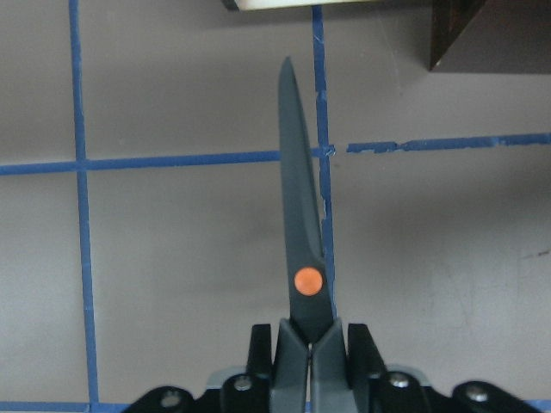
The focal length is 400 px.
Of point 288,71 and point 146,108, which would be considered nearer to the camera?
point 288,71

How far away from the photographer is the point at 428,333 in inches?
15.08

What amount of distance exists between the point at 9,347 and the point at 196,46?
1.203ft

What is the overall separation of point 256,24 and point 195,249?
23.2 cm

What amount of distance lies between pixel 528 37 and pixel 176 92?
309 mm

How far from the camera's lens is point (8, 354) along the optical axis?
41.3 centimetres

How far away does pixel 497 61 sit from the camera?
13.74 inches

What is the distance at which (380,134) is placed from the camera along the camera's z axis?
0.387 m

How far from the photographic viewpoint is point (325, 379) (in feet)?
0.460

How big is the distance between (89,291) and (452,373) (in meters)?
0.368

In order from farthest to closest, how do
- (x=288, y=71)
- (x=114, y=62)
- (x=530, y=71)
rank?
(x=114, y=62)
(x=530, y=71)
(x=288, y=71)

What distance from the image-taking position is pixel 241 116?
397 millimetres

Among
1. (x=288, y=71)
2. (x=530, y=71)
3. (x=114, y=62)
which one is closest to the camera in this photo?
(x=288, y=71)

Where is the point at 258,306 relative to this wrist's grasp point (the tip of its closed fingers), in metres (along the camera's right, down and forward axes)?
(-0.032, 0.042, 0.234)

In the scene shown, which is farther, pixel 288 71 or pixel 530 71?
pixel 530 71

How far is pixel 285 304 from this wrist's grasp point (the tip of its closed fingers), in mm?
236

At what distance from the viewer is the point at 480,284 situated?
0.380 m

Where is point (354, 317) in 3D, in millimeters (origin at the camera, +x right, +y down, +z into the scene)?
(73, 109, 388)

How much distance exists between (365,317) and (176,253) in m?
0.197

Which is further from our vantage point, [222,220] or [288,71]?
[222,220]

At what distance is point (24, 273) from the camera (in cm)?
41.2

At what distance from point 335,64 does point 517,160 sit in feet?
0.647

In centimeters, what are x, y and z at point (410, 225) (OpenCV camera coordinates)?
(12.6, 1.9, 38.5)

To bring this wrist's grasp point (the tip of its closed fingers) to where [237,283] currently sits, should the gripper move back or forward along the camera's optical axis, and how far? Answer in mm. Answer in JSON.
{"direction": "forward", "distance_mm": 236}

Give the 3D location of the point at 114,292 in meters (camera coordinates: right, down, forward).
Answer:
(-0.167, 0.088, 0.405)

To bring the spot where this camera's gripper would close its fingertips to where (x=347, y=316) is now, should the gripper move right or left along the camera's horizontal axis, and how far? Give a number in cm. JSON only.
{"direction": "right", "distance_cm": 5.5}

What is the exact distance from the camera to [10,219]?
0.413 meters
